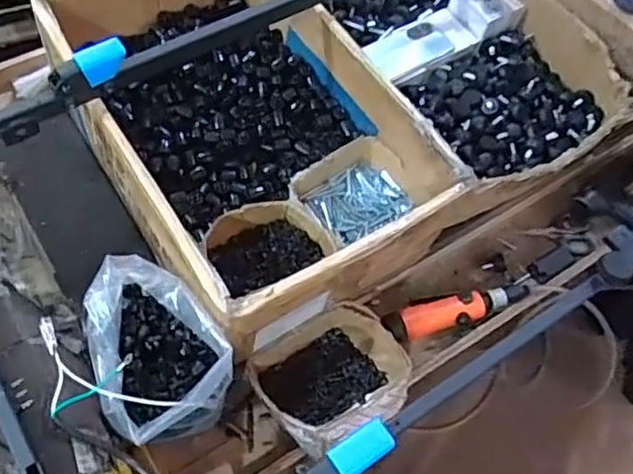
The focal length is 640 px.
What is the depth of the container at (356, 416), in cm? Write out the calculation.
Opposite edges: (272, 416), (396, 340)
True span ≈ 17.5 cm
Apparent span = √((396 - 272)² + (416 - 340)²) = 145 px
Depth = focal length · true span / apparent span = 640 · 17.5 / 145 = 77.2 cm
